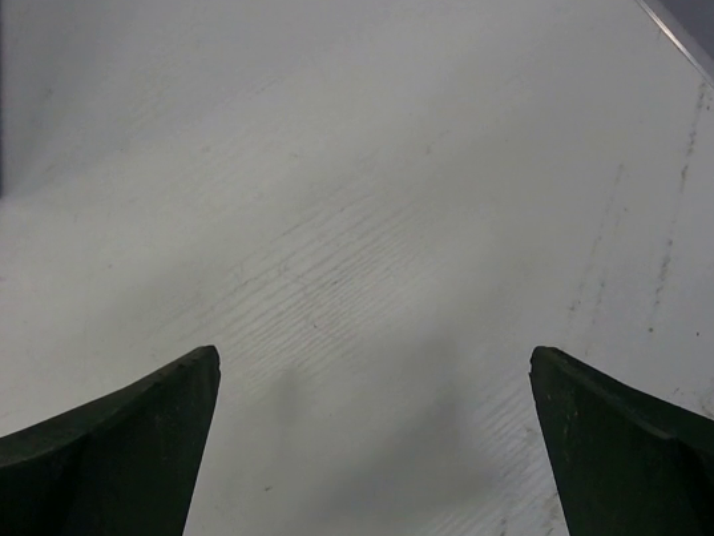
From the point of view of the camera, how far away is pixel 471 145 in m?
0.23

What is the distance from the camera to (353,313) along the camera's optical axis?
8.36 inches

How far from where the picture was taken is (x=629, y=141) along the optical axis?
0.23 meters

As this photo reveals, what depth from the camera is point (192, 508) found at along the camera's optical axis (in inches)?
7.82

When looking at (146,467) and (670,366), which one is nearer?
(146,467)

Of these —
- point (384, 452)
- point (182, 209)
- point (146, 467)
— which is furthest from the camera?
point (182, 209)

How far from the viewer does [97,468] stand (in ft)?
0.29

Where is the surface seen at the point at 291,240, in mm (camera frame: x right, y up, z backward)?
(-27, 11, -219)

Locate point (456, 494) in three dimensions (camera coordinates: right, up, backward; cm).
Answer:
(3.9, -8.7, -19.8)

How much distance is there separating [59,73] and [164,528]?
0.685ft

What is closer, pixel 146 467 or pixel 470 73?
pixel 146 467

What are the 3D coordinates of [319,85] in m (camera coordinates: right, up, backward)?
(-0.016, 0.080, -0.233)

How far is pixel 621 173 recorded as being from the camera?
0.730ft

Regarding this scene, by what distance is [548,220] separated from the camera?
0.22 metres

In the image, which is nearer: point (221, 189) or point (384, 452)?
point (384, 452)

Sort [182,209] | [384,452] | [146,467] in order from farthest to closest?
[182,209], [384,452], [146,467]

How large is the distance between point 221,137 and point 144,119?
3.5 centimetres

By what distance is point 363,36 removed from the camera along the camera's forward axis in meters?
0.24

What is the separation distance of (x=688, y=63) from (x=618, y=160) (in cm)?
6.1

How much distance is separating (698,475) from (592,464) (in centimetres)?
3.8

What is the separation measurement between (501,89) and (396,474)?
16.9cm

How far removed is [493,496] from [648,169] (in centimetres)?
15.3

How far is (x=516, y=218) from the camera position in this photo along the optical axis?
0.719ft
